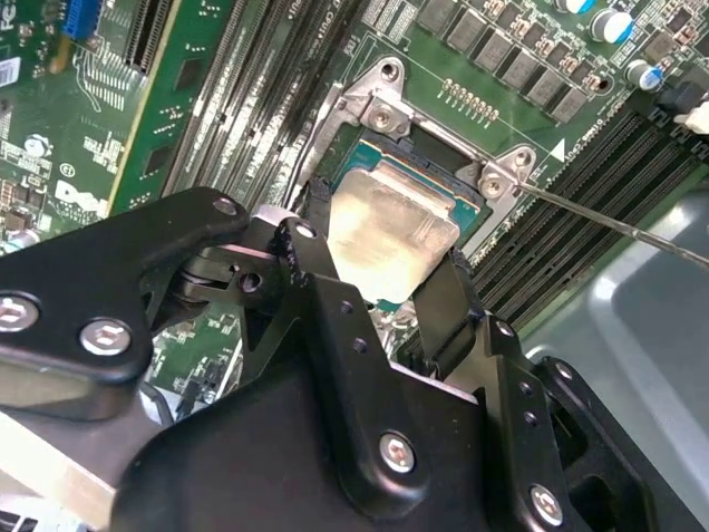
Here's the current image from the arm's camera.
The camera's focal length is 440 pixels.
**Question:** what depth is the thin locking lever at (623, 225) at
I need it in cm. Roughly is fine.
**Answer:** Somewhere near 11 centimeters.

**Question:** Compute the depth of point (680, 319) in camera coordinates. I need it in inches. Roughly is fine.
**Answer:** 6 inches, roughly.

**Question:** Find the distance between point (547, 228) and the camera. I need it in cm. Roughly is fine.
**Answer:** Its depth is about 17 centimeters.

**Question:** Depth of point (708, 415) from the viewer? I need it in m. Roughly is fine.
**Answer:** Its depth is about 0.13 meters.

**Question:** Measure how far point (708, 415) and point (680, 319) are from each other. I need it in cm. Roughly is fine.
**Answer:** It's about 3 centimeters.

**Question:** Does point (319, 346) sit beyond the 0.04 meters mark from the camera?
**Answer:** yep

